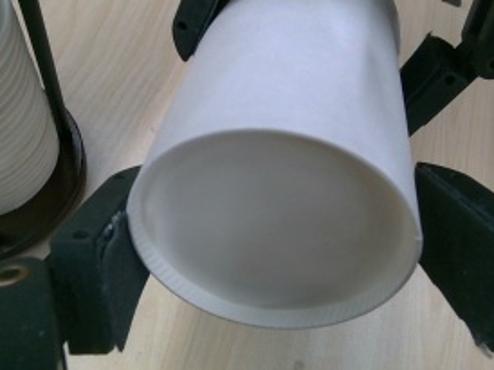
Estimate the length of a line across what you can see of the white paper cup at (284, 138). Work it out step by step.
Physical size ~ 4.8 cm
Opposite edges: (151, 154), (405, 125)
Size in pixels = sqrt((405 - 151)**2 + (154 - 125)**2) = 256 px
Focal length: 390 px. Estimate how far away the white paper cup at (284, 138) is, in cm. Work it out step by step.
Depth = focal length * physical size / size in pixels = 390 * 4.8 / 256 = 7.3 cm
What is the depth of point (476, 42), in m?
0.10
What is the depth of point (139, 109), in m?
0.25
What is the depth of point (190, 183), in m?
0.07
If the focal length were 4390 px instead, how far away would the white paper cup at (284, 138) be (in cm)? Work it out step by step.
Depth = focal length * physical size / size in pixels = 4390 * 4.8 / 256 = 82.3 cm
